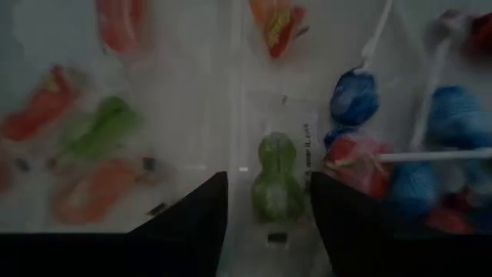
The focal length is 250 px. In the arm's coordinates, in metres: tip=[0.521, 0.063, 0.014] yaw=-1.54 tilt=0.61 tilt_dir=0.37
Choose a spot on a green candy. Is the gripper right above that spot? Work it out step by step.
Green candy: at (277, 192)
Going straight down, the gripper lands at: (274, 183)
Error right in the image: about 0.002 m
Error up in the image: about -0.005 m
Image right, in the arm's axes = (cos(yaw), sin(yaw)) = (cos(-1.54), sin(-1.54)) = (0.031, -1.000)
Image up, in the arm's axes = (-sin(yaw), cos(yaw)) = (1.000, 0.031)
Move = error right * image right + error up * image up = 0.002 * (0.031, -1.000) + (-0.005) * (1.000, 0.031) = (-0.005, -0.002) m
New position = tip + move = (0.521, 0.063) + (-0.005, -0.002) = (0.516, 0.061) m
Length of the move = sqrt((-0.005)^2 + (-0.002)^2) = 0.005 m
Lined up (within 0.02 m)? 0.005 < 0.02, so yes
